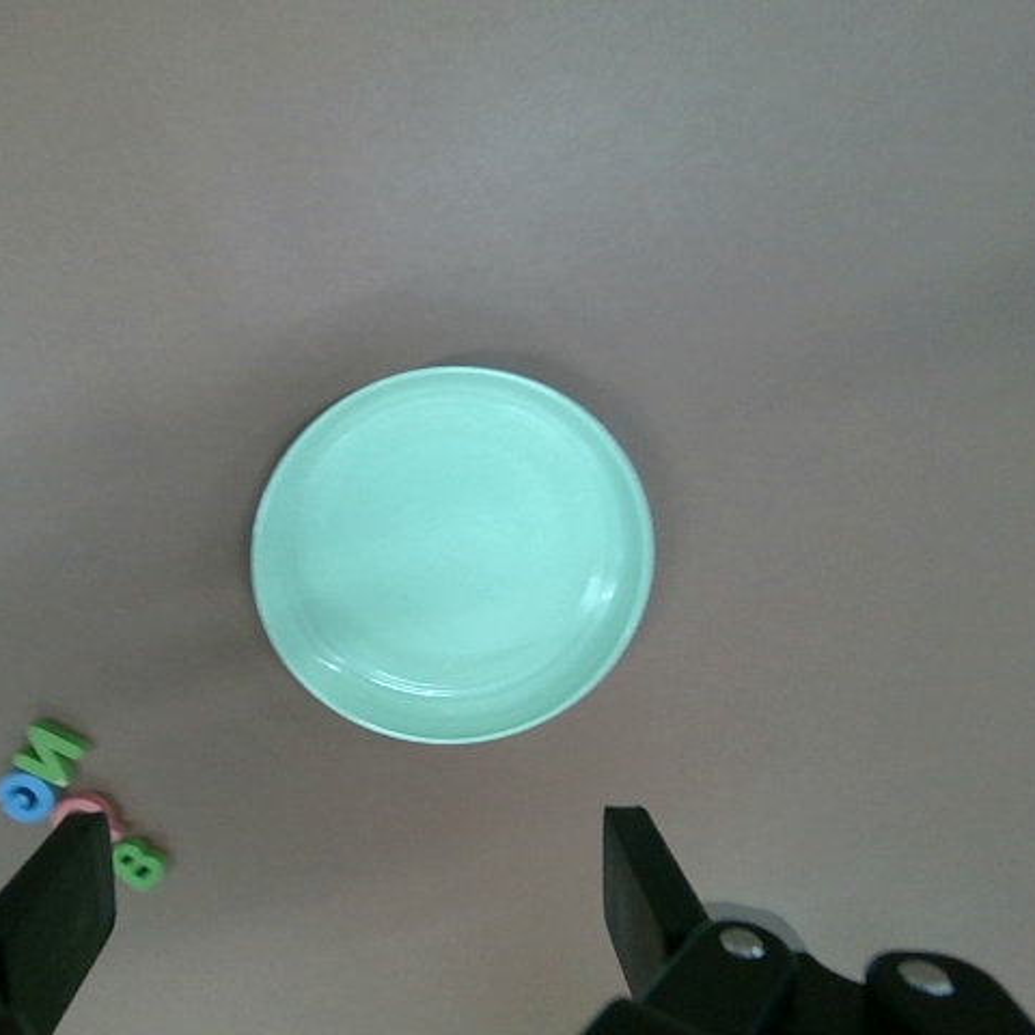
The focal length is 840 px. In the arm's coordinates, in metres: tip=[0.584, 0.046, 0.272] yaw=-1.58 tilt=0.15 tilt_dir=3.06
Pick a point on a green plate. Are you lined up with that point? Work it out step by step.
Green plate: at (453, 527)
Going straight down, the gripper lands at: (391, 495)
Gap right in the picture ≈ 0.032 m
Gap up in the picture ≈ -0.017 m
Picture right, in the arm's axes = (cos(yaw), sin(yaw)) = (cos(-1.58), sin(-1.58)) = (-0.009, -1.000)
Picture up, in the arm's axes = (-sin(yaw), cos(yaw)) = (1.000, -0.009)
Move = gap right * picture right + gap up * picture up = 0.032 * (-0.009, -1.000) + (-0.017) * (1.000, -0.009) = (-0.017, -0.032) m
Goal = tip + move = (0.584, 0.046) + (-0.017, -0.032) = (0.567, 0.014) m
Length of the move = sqrt((-0.017)^2 + (-0.032)^2) = 0.036 m
Lined up (within 0.02 m)? 0.036 >= 0.02, so no
